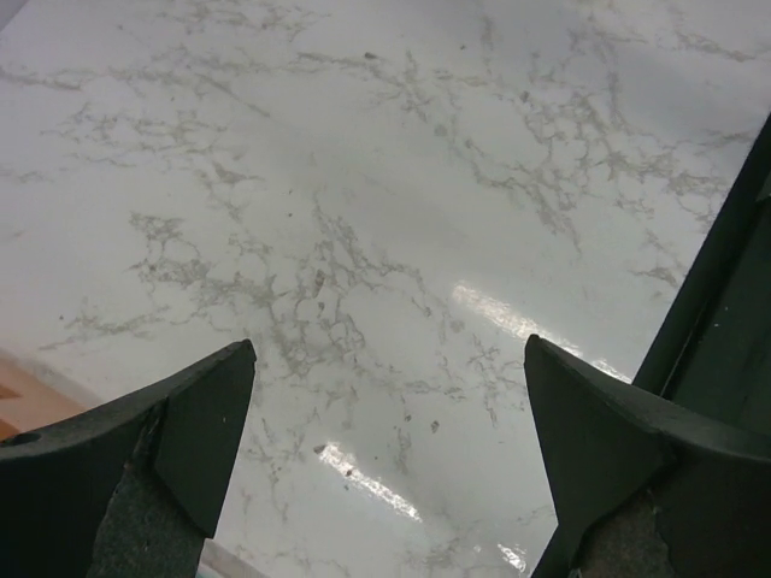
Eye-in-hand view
the bare marble forward separation from the fingertips along the approach axis: 29 cm.
